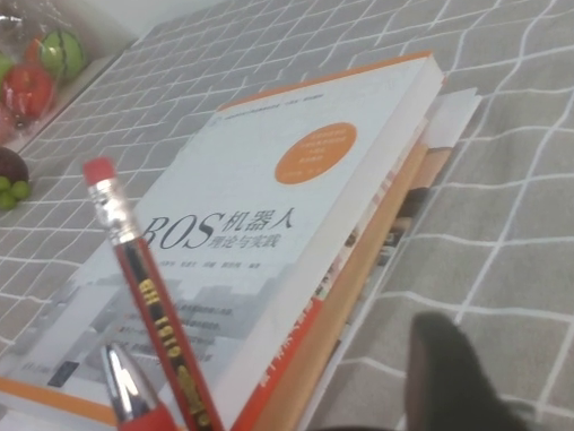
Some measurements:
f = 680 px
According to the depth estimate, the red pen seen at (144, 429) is fourteen centimetres from the camera.
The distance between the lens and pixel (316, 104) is forty-two centimetres.
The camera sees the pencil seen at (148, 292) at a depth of fifteen centimetres.
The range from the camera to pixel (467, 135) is thirty-nine centimetres.
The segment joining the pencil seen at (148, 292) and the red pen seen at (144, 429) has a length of three centimetres.
